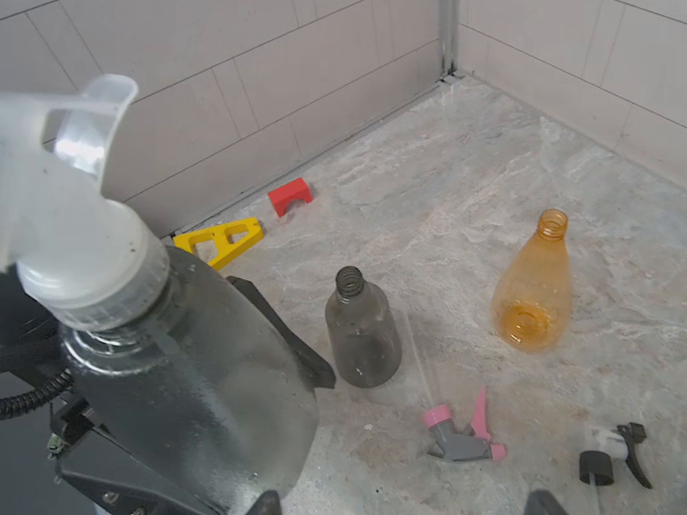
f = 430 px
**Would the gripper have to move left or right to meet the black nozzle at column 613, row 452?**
The black nozzle at column 613, row 452 is positioned to the gripper's right.

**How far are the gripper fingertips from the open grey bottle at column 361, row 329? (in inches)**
The gap from the gripper tips to the open grey bottle at column 361, row 329 is around 13.8 inches.

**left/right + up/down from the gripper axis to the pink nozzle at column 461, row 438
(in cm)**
The alignment correction needed for the pink nozzle at column 461, row 438 in gripper coordinates is 6.0 centimetres to the right and 27.1 centimetres down.

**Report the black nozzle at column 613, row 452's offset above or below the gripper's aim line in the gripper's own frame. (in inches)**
The up/down offset of the black nozzle at column 613, row 452 from the tool axis, in the gripper's own frame, is 10.7 inches down.

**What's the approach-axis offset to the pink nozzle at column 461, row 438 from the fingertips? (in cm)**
The remaining forward travel before the fingers are even with the pink nozzle at column 461, row 438 is 27.1 centimetres.

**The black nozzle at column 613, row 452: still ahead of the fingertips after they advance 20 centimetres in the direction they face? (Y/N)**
Y

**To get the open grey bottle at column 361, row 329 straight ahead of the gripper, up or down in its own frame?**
In gripper coordinates, pointing straight at the open grey bottle at column 361, row 329 requires the gripper to move down.

